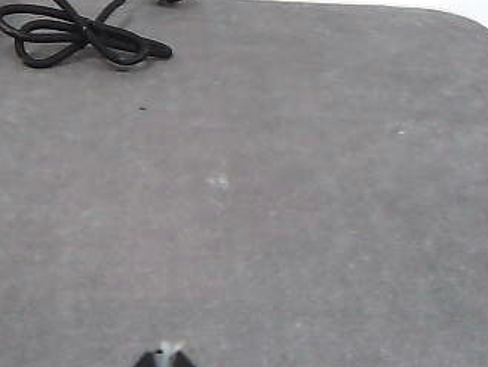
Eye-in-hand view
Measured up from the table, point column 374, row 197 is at 0.00 m.
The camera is 0.21 m above the table.
